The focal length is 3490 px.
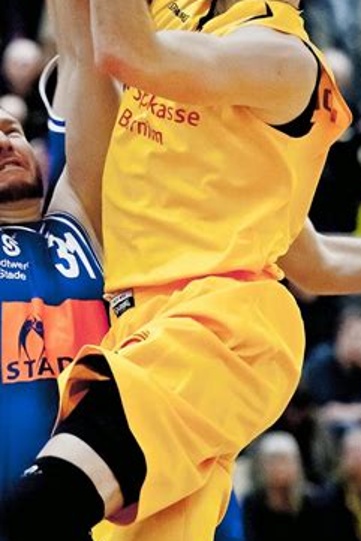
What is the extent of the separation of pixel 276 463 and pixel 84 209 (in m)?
9.67

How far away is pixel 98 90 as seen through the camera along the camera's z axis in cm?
800

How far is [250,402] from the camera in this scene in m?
7.26

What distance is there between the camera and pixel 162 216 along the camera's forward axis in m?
7.27

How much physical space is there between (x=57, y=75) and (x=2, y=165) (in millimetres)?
718

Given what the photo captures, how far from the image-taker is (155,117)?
741 cm

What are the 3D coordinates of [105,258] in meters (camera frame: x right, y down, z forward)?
(-0.16, -0.03, 7.59)

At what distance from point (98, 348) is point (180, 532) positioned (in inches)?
16.1

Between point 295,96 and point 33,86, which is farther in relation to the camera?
point 33,86

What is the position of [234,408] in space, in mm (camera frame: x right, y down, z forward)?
(111, 284, 7198)

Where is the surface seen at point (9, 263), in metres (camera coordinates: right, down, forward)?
(-0.37, -0.02, 7.65)

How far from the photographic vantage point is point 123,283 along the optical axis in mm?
7371

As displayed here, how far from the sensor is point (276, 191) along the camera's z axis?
737 cm

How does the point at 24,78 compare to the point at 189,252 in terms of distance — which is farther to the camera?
the point at 24,78

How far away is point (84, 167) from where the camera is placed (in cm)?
806

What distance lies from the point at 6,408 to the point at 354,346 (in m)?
11.7

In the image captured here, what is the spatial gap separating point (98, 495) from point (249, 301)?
29.1 inches

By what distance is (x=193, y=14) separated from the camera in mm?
7761

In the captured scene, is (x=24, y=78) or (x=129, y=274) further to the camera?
(x=24, y=78)

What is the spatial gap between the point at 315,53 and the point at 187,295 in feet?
2.20

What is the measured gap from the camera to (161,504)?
272 inches
